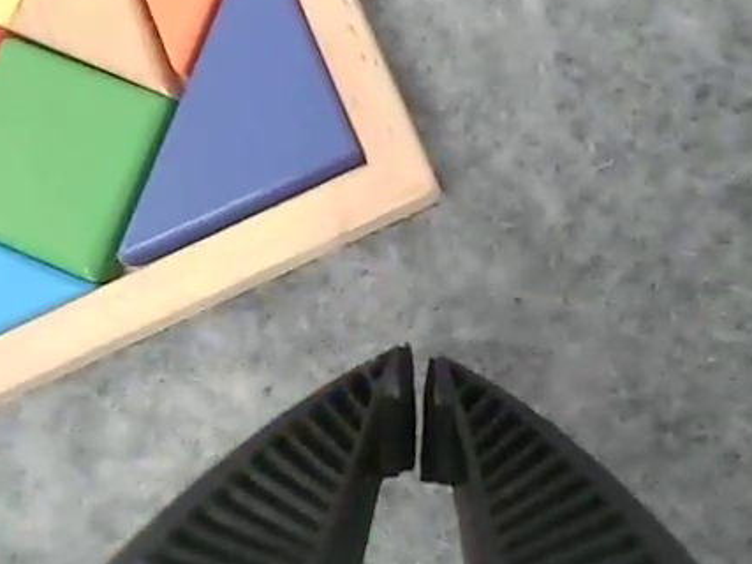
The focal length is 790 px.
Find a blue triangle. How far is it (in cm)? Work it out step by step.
Location: (259, 134)
Edges: (187, 90), (362, 163)
Span in pixels = √((362 − 187)² + (163 − 90)²) = 190 px
Actual span ≈ 3.4 cm
Distance from the camera = focal length × actual span / span in pixels = 790 × 3.4 / 190 = 14.1 cm
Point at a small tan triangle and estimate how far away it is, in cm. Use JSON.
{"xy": [83, 7], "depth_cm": 14.3}
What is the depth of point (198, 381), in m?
0.14
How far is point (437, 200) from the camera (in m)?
0.14
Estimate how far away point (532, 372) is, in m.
0.14
